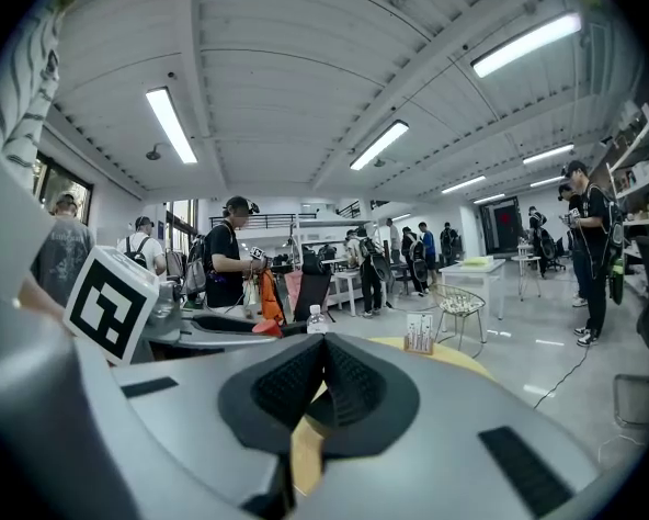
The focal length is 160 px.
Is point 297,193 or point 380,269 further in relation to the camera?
point 297,193

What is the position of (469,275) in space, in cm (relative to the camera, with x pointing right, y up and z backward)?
(150.0, -17.9, -137.9)

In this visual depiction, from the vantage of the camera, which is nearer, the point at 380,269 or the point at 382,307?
the point at 380,269

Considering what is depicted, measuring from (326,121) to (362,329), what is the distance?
9.650 ft

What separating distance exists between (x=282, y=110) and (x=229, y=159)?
53.11 inches

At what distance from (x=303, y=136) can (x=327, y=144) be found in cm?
43.2

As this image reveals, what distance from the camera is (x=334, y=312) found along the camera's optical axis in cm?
302.6

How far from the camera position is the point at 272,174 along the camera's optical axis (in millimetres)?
3104

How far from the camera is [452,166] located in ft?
9.693

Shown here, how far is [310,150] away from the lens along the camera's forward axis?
2.486 meters

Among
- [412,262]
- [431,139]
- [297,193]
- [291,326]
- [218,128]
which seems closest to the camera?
[291,326]

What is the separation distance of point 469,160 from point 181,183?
20.578 feet

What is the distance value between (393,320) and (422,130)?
10.019 ft

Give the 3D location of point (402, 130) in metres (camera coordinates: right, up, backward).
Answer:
(0.948, 1.578, -1.569)

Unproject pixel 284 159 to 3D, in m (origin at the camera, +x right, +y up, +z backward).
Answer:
(-0.728, 1.794, -2.650)

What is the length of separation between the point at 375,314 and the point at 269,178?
3.421 m

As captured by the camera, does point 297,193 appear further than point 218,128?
Yes

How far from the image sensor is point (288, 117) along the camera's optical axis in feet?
5.569

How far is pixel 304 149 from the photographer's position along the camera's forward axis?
95.66 inches

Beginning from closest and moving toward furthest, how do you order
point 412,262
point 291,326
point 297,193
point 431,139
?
point 291,326 → point 431,139 → point 412,262 → point 297,193

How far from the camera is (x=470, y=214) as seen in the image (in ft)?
12.936

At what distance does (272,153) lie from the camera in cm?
239.4

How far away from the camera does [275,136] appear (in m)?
2.020
